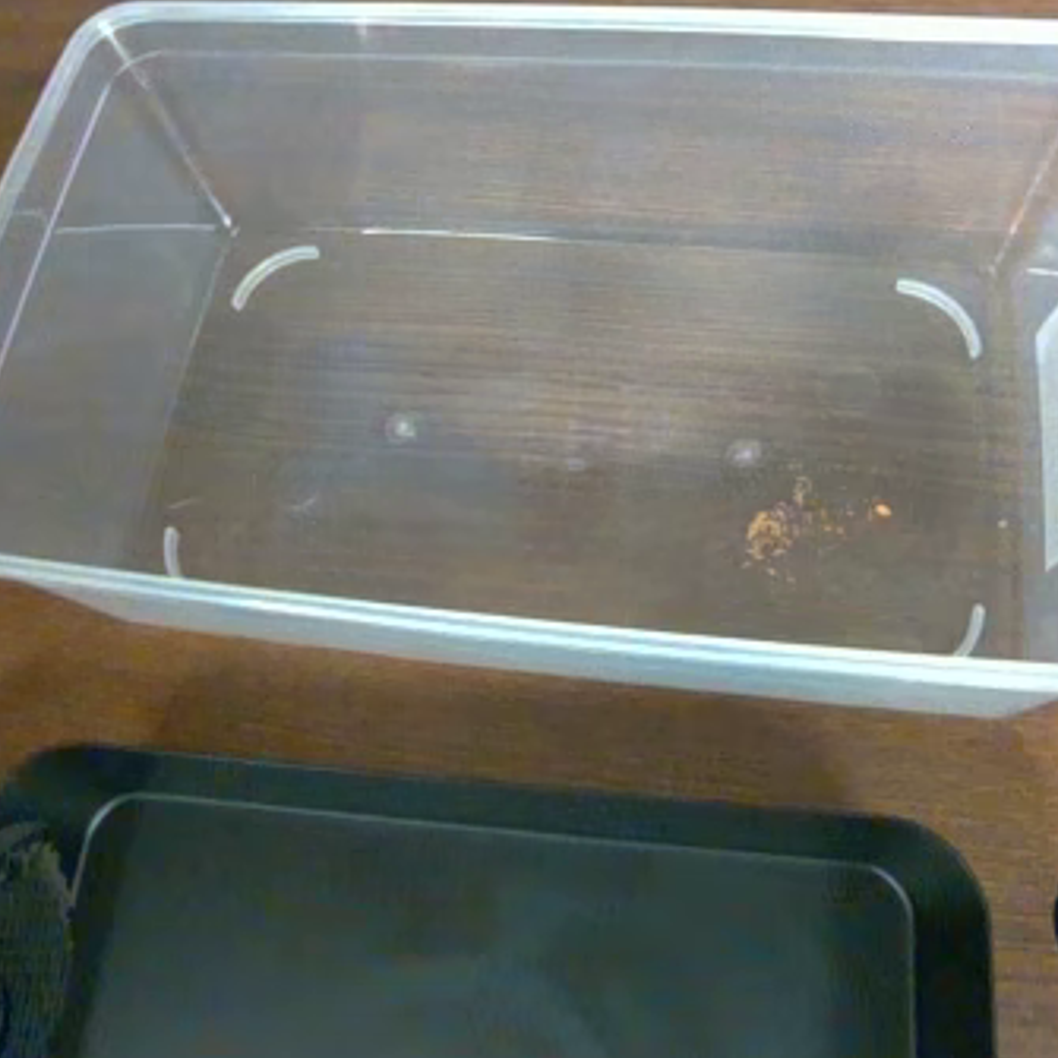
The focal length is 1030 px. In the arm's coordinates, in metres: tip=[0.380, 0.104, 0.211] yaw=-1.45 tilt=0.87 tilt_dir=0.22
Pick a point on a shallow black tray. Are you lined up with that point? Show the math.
Shallow black tray: pixel (339, 923)
Going straight down, the gripper lands at: (655, 928)
Offset right in the image ≈ -0.094 m
Offset up in the image ≈ 0.000 m
Image right, in the arm's axes = (cos(yaw), sin(yaw)) = (cos(-1.45), sin(-1.45)) = (0.121, -0.993)
Image up, in the arm's axes = (-sin(yaw), cos(yaw)) = (0.993, 0.121)
Move = offset right × image right + offset up × image up = -0.094 × (0.121, -0.993) + 0.000 × (0.993, 0.121) = (-0.011, 0.093) m
Target = tip + move = (0.380, 0.104) + (-0.011, 0.093) = (0.369, 0.197) m
Length of the move = √((-0.011)² + 0.093²) = 0.094 m
Lined up (within 0.02 m)? 0.094 ≥ 0.02, so no
